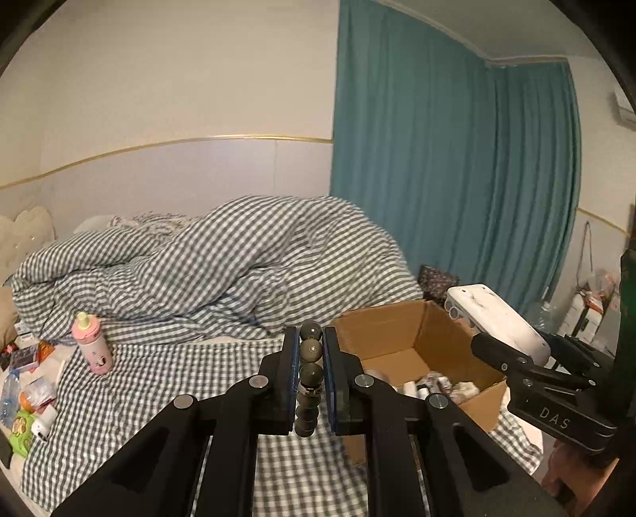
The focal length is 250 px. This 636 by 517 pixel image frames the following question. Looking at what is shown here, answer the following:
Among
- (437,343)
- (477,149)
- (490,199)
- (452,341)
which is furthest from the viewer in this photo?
(490,199)

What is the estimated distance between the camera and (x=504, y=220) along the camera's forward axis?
1.65 meters

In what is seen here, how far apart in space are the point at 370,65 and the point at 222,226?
4.948 feet

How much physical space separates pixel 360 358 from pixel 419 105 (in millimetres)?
1736

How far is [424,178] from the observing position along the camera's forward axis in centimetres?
160.2

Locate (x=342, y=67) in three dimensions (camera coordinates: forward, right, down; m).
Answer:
(1.113, 0.206, -1.264)

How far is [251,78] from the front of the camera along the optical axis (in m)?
1.02

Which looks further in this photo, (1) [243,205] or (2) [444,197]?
(2) [444,197]

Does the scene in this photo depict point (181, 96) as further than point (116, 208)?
No

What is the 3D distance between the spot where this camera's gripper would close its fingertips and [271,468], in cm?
34.6

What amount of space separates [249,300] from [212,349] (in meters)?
0.16

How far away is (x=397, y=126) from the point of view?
1374 mm

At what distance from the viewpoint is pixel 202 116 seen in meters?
1.06

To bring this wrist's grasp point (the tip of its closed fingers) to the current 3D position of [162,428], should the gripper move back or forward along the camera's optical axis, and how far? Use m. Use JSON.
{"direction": "back", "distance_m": 0.082}

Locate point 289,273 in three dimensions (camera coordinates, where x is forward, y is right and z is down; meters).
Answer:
(0.589, -0.045, 0.002)

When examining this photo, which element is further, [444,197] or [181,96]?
[444,197]

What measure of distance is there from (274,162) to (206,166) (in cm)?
38.4

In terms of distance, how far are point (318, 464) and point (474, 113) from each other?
2456 millimetres

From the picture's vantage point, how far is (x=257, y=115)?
113.1 centimetres

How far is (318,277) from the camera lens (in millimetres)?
596

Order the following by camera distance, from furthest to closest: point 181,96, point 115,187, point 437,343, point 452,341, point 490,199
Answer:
point 490,199 → point 115,187 → point 181,96 → point 437,343 → point 452,341

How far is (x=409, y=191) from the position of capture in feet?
5.34

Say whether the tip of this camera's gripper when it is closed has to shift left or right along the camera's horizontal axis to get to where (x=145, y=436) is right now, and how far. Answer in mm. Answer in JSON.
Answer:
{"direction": "left", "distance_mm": 44}

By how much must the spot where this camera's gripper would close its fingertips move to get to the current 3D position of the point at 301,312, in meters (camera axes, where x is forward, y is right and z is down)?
(0.455, -0.016, 0.062)

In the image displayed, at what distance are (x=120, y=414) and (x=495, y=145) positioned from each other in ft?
9.36

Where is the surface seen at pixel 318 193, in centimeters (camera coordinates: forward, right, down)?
(140.7, 5.8, -47.2)

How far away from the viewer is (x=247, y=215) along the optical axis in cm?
56.1
